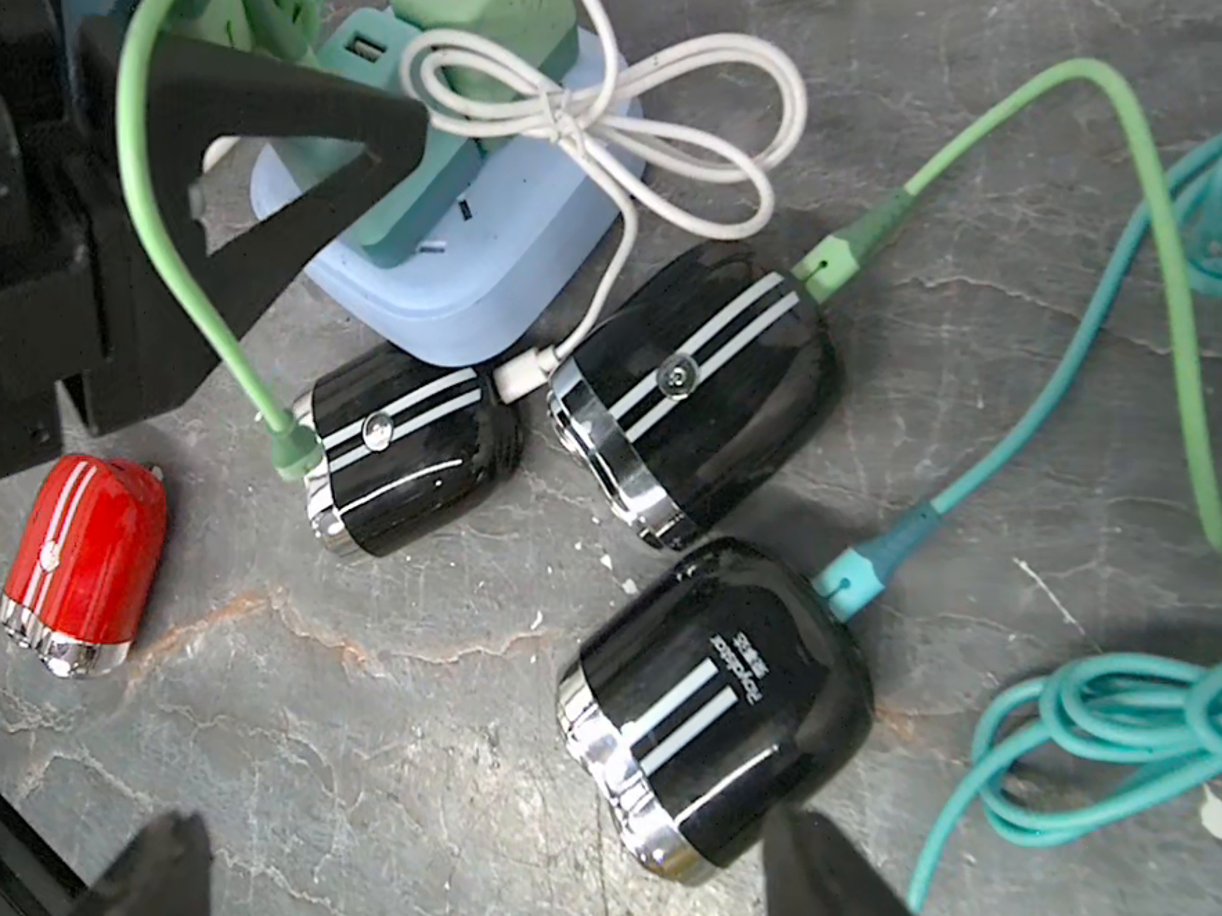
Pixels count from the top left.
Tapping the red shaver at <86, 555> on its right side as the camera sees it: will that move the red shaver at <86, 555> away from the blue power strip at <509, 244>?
yes
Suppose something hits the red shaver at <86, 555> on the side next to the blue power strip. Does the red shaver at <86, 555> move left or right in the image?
left
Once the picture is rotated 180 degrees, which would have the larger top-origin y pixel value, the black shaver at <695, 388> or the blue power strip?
the blue power strip
